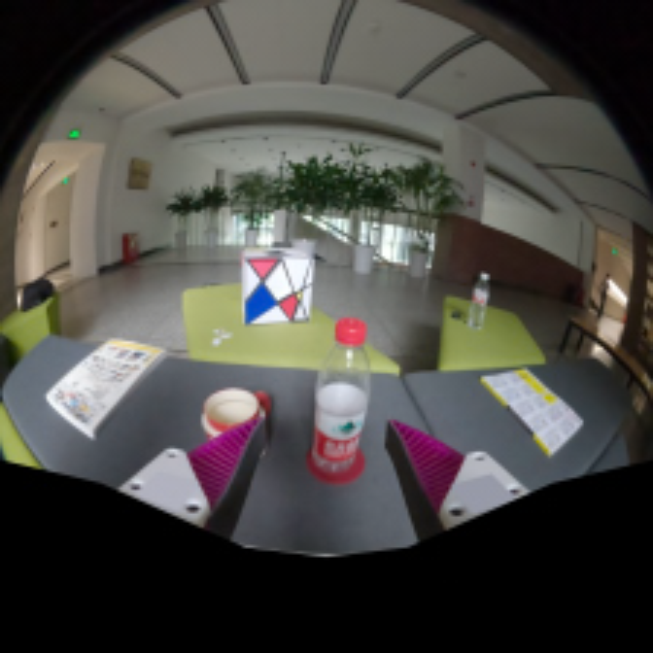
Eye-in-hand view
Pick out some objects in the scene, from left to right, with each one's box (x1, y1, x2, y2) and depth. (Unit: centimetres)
red fire extinguisher box: [122, 233, 140, 265], 356.7 cm
green potted plant: [166, 189, 198, 248], 483.5 cm
green chair: [184, 283, 399, 376], 67.0 cm
green potted plant: [198, 187, 230, 248], 492.7 cm
red cup: [201, 388, 271, 437], 35.4 cm
green potted plant: [230, 169, 277, 248], 506.3 cm
colorful geometric paper bag: [242, 248, 315, 324], 74.4 cm
green potted plant: [280, 155, 344, 254], 307.2 cm
red coaster: [306, 449, 364, 484], 34.2 cm
plastic bottle: [309, 318, 370, 484], 26.5 cm
green potted plant: [353, 163, 399, 274], 330.8 cm
green potted plant: [394, 157, 464, 277], 325.8 cm
green chair: [437, 297, 545, 370], 83.5 cm
plastic bottle: [469, 271, 490, 329], 90.3 cm

